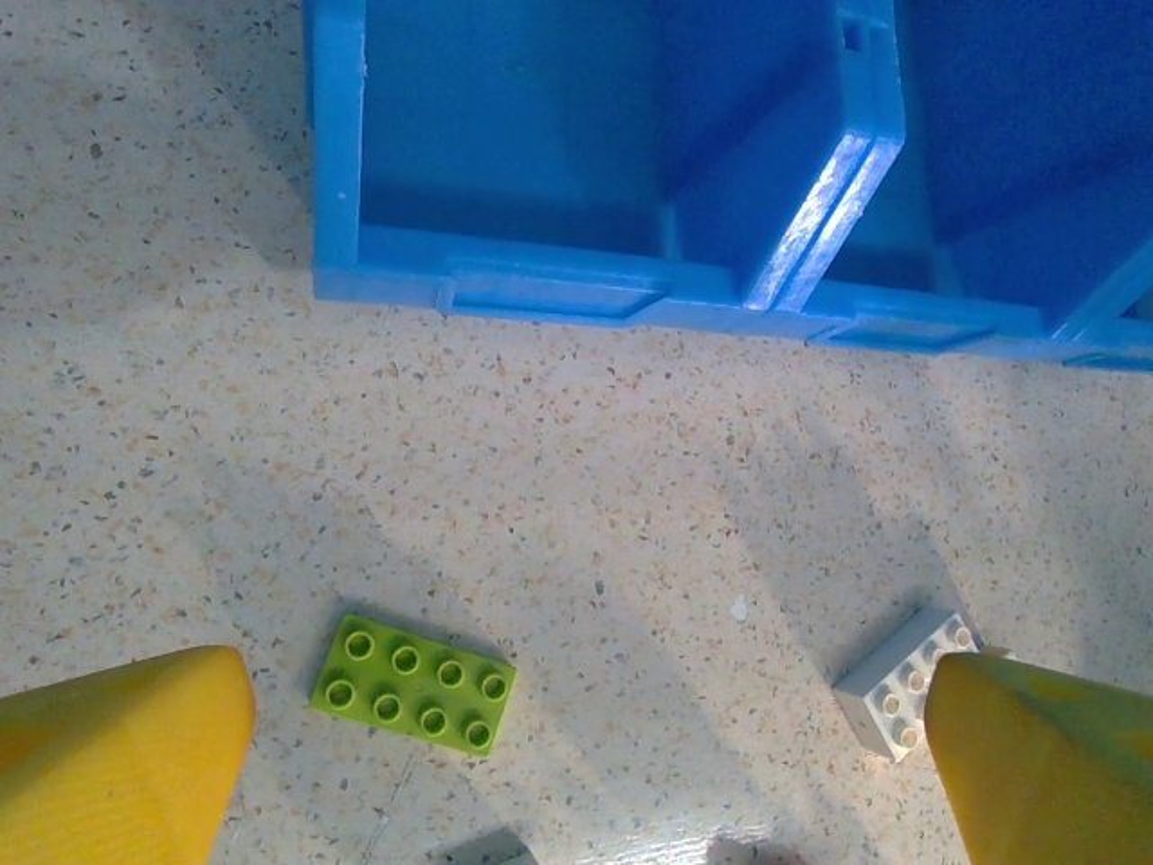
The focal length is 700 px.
The lime brick @ (411, 682) or the white brick @ (908, 678): which one is farther away from the camera?
The white brick, by depth.
will need to grip the lime brick @ (411, 682), how wide is it
Round it.
Looks like 0.03 metres.
Please estimate the real-world length of the lime brick @ (411, 682), taking its longest visible dimension. Round it.
It measures roughly 0.06 metres.
